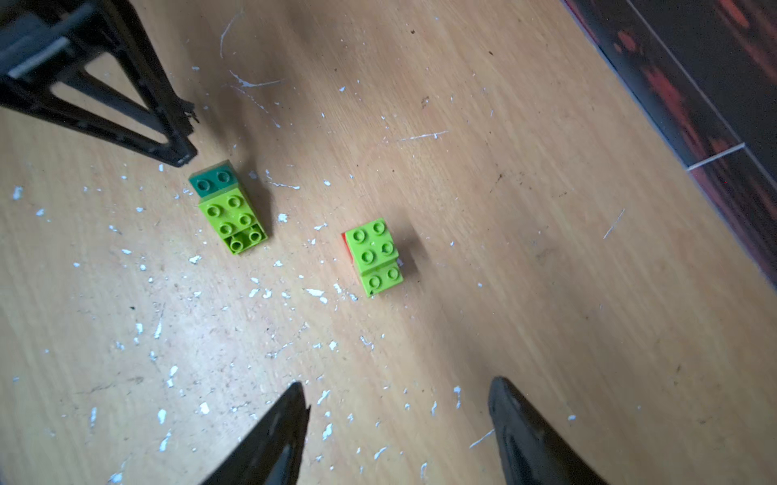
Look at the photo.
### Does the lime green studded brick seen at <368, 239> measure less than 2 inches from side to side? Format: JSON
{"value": true}

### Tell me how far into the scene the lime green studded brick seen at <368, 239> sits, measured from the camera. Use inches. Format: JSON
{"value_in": 8.1}

